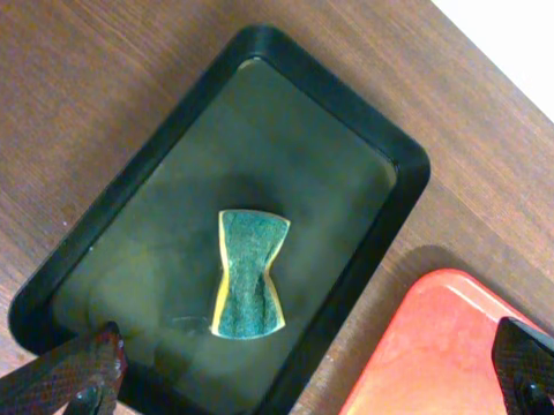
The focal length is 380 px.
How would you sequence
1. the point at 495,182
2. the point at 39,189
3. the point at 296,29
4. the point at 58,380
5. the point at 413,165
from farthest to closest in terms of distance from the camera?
the point at 495,182
the point at 296,29
the point at 413,165
the point at 39,189
the point at 58,380

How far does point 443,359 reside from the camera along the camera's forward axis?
1.082ft

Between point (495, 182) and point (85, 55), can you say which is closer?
point (85, 55)

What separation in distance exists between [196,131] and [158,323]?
0.150 meters

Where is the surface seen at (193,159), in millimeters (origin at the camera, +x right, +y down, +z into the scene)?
(-65, -38, 304)

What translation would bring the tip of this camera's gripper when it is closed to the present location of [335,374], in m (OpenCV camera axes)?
(0.041, 0.106, 0.216)

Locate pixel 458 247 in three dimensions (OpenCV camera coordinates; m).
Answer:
(0.175, 0.038, 0.347)

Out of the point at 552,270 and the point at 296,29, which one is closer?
the point at 296,29

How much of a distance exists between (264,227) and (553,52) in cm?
31.4

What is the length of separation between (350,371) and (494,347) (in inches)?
9.67

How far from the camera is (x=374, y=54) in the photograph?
35.1 cm

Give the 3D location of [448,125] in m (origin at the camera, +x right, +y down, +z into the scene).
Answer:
(0.171, -0.082, 0.359)

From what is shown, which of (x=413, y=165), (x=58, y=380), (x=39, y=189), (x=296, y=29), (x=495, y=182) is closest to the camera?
(x=58, y=380)

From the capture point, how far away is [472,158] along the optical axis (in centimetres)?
36.1

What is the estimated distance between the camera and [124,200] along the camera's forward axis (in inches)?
11.34

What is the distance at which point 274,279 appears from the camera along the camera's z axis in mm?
306

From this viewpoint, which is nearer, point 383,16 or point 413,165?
point 413,165

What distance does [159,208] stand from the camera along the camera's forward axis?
0.295 m

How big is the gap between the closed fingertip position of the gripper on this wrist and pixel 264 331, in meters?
0.188

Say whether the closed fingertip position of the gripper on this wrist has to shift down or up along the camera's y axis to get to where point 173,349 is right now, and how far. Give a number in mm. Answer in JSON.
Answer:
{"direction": "down", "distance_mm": 72}

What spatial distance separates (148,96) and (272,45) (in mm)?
107

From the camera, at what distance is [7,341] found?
270 mm

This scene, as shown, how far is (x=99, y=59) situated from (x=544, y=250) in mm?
451

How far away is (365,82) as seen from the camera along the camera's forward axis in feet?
1.134

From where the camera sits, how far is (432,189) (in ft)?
1.141

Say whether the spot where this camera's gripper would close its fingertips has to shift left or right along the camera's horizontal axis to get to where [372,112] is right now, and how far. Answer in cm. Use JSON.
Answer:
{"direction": "right", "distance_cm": 7.0}

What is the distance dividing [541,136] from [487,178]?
9.1cm
